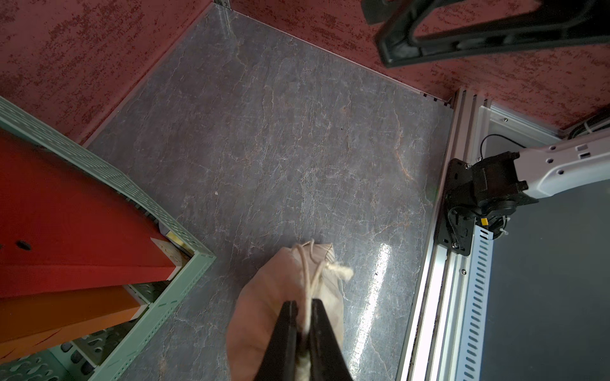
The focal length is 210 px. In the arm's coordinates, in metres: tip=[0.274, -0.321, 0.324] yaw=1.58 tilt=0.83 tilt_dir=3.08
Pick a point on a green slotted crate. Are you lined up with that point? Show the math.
Green slotted crate: at (105, 364)
Where the gripper would land if it went straight down: (289, 284)
Gap right in the image ~ -0.223 m
Gap up in the image ~ -0.081 m
Image right, in the arm's axes = (cos(yaw), sin(yaw)) = (cos(1.58), sin(1.58)) = (-0.009, 1.000)
Image up, in the arm's axes = (-sin(yaw), cos(yaw)) = (-1.000, -0.009)
Move = gap right * image right + gap up * image up = -0.223 * (-0.009, 1.000) + (-0.081) * (-1.000, -0.009) = (0.083, -0.222) m
New position = tip + move = (0.274, -0.321) + (0.083, -0.222) = (0.357, -0.543) m
Distance to move = sqrt(0.083**2 + (-0.222)**2) = 0.237 m
Lined up (within 0.02 m)? 0.237 >= 0.02, so no
